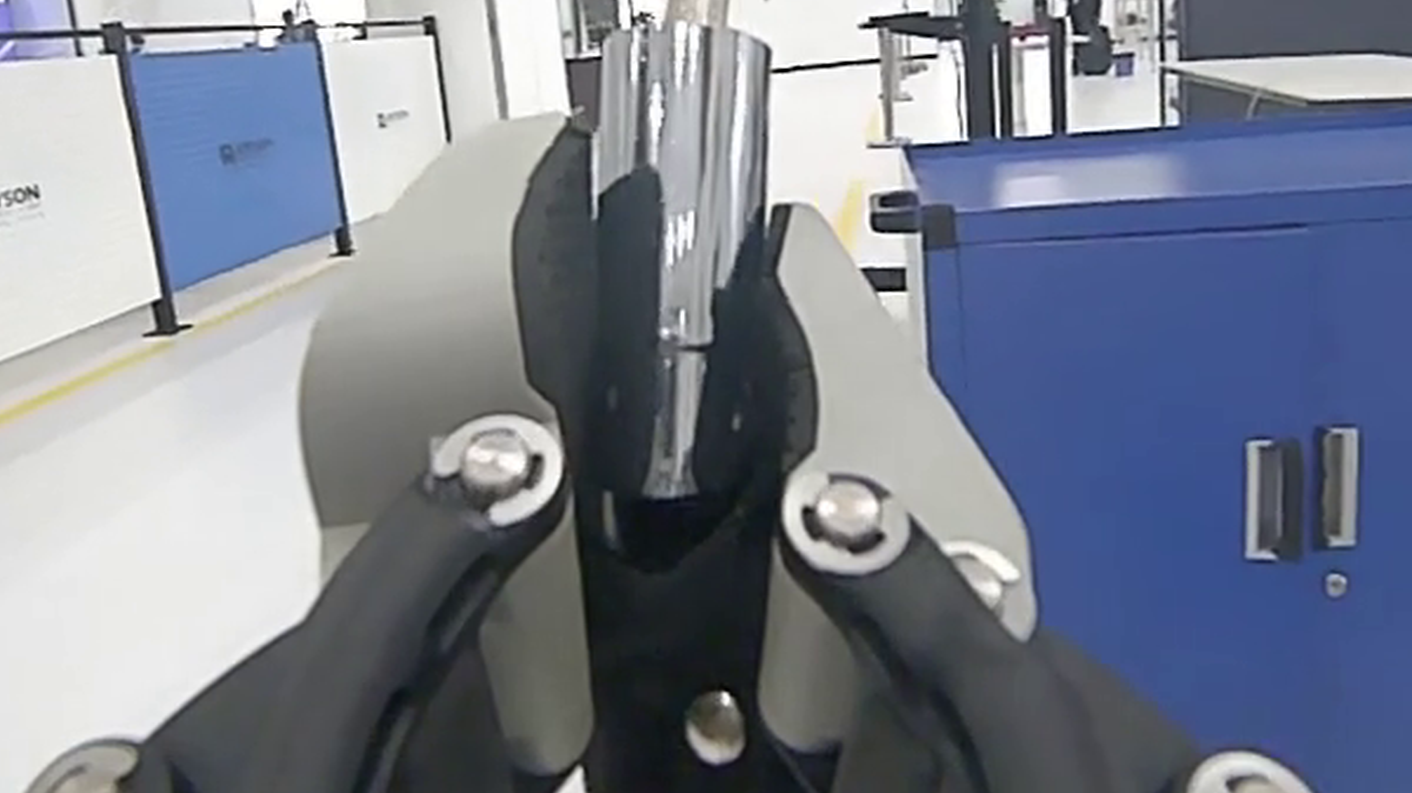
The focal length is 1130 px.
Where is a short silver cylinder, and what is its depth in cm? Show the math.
Pixel: (676, 95)
Edge pixels: (667, 498), (685, 25)
Apparent span = √((685 - 667)² + (498 - 25)²) = 473 px
Real span ≈ 4.9 cm
Distance = focal length · real span / apparent span = 1130 · 4.9 / 473 = 11.7 cm
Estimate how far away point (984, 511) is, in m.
0.092
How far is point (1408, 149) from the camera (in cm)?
106.1
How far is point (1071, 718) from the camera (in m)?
0.077
